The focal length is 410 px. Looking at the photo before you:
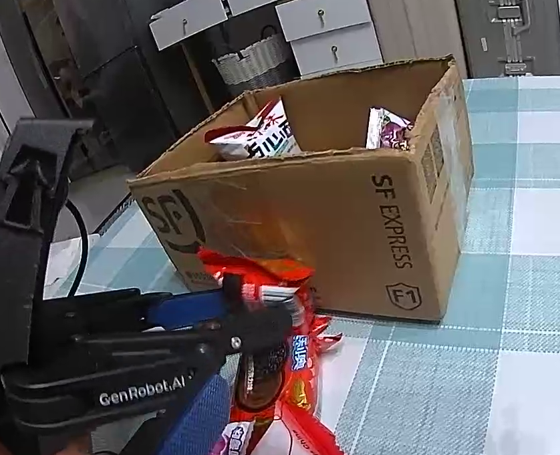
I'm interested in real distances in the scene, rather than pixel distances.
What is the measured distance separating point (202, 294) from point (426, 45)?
55.78 inches

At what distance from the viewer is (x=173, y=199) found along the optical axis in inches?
9.96

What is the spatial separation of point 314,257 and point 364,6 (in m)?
1.41

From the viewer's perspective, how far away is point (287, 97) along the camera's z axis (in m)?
0.35

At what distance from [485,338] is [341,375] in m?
0.08

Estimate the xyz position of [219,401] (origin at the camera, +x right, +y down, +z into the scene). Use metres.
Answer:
(-0.018, 0.046, 0.104)

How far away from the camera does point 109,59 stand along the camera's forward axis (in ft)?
6.33

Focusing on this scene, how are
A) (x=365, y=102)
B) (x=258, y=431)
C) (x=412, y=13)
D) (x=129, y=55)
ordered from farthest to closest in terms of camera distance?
1. (x=129, y=55)
2. (x=412, y=13)
3. (x=365, y=102)
4. (x=258, y=431)

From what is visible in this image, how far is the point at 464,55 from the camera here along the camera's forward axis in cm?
130.3

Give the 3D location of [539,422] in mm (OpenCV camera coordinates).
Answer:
(111, 88, 141)

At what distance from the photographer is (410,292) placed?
0.664 ft

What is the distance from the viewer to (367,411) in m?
0.19

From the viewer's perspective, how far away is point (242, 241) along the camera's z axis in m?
0.24

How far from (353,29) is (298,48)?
0.816 feet

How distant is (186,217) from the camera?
25.7cm

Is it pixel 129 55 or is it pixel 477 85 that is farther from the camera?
pixel 129 55

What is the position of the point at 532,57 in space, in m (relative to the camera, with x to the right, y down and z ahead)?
(0.828, -0.624, 1.144)

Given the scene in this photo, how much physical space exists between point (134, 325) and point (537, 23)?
145.2 centimetres

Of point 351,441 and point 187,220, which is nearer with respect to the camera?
point 351,441

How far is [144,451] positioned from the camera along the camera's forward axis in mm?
75

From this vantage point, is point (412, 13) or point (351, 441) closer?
point (351, 441)

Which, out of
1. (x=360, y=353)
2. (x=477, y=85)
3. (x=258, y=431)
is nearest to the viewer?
(x=258, y=431)

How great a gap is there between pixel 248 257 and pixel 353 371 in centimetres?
8.9
